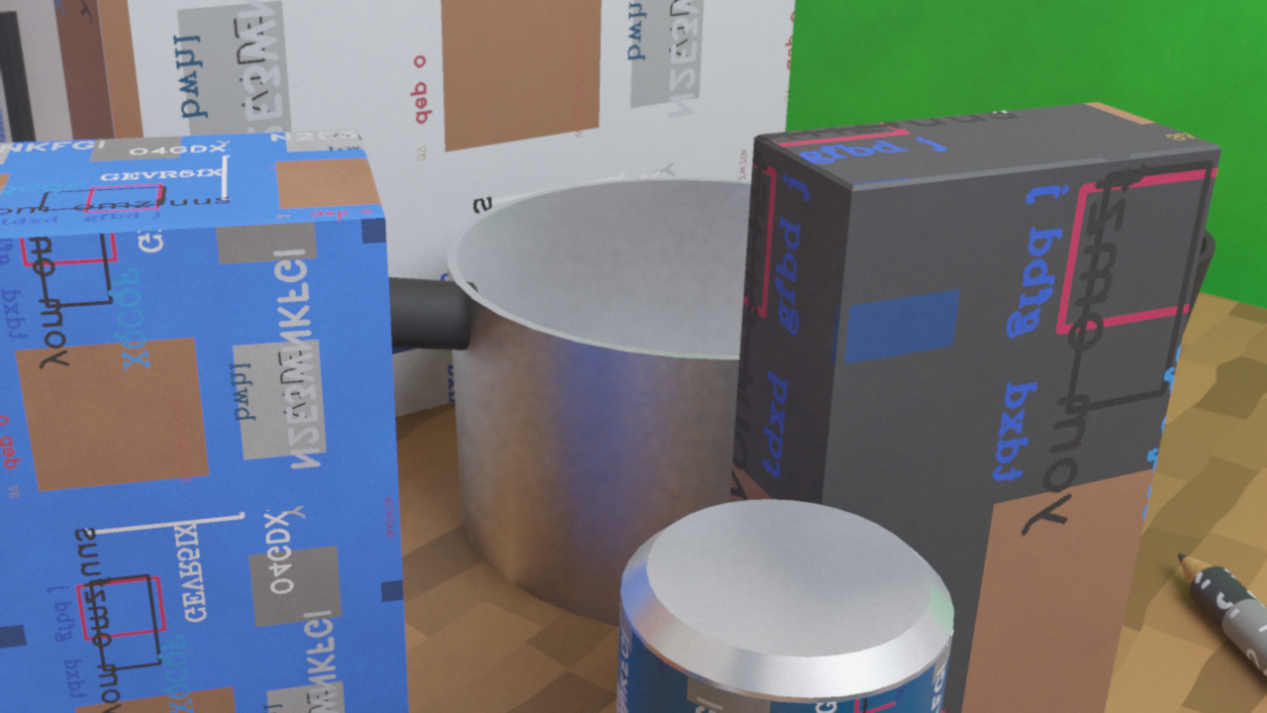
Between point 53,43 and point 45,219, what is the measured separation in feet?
5.171

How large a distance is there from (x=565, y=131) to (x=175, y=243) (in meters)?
0.302

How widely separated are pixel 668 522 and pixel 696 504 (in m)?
0.010

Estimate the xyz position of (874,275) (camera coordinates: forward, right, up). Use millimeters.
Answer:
(258, 44, 15)

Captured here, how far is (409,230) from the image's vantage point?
531 millimetres

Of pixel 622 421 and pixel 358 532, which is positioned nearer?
pixel 358 532

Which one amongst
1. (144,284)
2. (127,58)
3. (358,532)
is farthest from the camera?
(127,58)

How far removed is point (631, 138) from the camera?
0.578 meters

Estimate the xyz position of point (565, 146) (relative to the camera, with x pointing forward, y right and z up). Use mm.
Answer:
(560, -27, 84)

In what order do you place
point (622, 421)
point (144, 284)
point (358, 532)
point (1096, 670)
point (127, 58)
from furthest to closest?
1. point (127, 58)
2. point (622, 421)
3. point (1096, 670)
4. point (358, 532)
5. point (144, 284)

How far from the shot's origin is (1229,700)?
0.410 meters

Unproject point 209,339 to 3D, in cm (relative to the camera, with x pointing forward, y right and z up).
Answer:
(27.9, -8.5, 0.3)

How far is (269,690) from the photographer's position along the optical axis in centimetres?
31.6

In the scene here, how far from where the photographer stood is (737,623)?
8.25 inches

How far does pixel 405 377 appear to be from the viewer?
1.818ft

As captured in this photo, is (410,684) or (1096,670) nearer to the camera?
(1096,670)

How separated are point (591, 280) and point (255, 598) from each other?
0.264m

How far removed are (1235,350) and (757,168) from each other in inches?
17.60

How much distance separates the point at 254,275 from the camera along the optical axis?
0.276 meters

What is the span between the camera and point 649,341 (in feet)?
1.859

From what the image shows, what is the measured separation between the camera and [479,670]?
41.3 centimetres

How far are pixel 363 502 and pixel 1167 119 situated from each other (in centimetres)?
58.5

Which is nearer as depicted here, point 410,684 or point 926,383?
point 926,383
